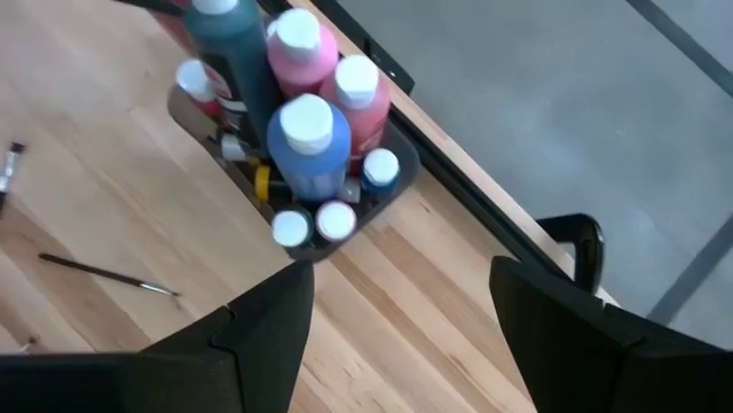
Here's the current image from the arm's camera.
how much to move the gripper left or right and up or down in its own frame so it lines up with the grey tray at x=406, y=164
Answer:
right by 1.6 cm / down by 2.1 cm
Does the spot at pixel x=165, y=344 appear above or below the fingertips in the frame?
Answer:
below
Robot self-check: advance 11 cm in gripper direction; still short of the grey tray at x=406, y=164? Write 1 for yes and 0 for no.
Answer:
1
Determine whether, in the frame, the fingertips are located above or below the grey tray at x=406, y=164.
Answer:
below
